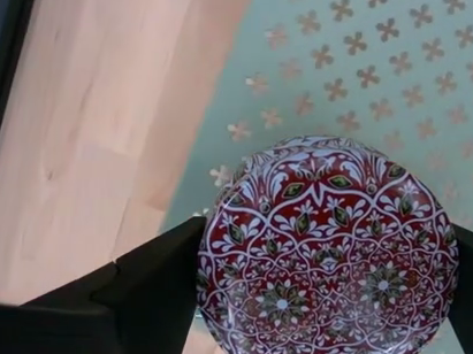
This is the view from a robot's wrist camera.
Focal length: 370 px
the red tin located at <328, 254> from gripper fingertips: 2.3 cm.
